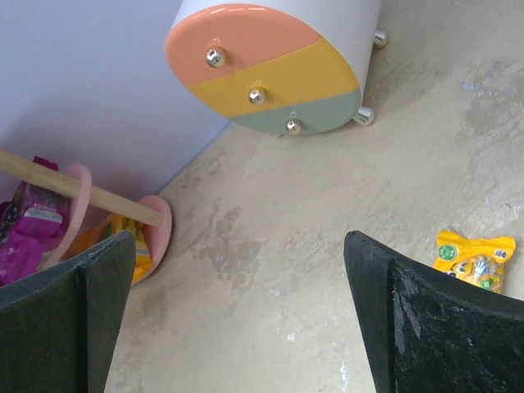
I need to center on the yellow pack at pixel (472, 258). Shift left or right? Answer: Right.
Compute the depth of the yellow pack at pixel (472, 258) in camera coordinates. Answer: 326 mm.
